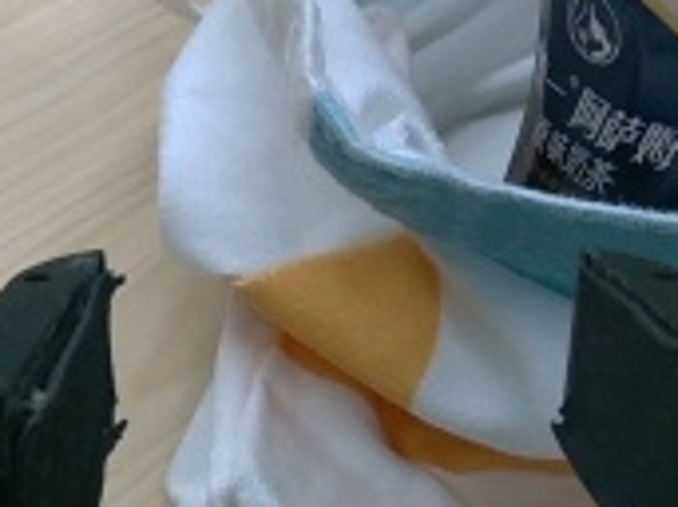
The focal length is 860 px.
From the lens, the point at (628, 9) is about 0.136 m away.
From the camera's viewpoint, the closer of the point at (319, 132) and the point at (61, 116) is the point at (319, 132).
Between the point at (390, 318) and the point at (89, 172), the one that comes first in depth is the point at (390, 318).
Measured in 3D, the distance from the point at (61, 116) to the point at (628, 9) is 0.200 m.
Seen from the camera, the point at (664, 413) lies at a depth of 0.081 m.
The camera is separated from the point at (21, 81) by 0.295 m.
